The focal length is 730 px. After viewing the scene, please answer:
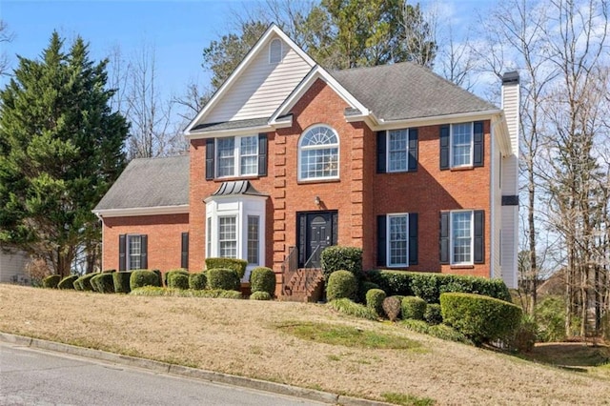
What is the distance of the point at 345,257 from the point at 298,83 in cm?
729

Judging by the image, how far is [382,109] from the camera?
26.5 m

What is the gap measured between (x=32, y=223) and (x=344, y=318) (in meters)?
24.9

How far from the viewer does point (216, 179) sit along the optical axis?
1099 inches

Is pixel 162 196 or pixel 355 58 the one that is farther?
pixel 355 58

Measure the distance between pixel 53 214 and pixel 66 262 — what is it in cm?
353

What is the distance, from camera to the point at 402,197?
25500 millimetres

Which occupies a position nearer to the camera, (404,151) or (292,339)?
(292,339)

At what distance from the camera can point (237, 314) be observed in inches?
744

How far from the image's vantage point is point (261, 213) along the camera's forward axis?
26.6m

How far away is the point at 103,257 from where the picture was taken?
32.6 m

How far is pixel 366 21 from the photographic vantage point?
4519cm

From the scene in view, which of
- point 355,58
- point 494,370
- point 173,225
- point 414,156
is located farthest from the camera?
point 355,58

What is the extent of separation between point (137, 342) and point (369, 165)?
13.0 meters

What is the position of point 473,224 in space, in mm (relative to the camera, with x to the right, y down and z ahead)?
(5640, 719, 24406)

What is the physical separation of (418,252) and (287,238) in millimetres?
4683

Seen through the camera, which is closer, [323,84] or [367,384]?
[367,384]

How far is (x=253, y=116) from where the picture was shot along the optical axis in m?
28.0

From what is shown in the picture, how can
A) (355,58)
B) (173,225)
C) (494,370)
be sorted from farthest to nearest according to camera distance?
(355,58) → (173,225) → (494,370)

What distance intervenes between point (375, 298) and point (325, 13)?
28397mm

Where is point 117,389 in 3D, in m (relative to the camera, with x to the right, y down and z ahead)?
(-2.89, 2.87, 11.23)

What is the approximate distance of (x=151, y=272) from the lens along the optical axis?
26312 millimetres

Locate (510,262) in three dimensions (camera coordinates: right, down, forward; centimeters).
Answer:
(781, 226, 2767)
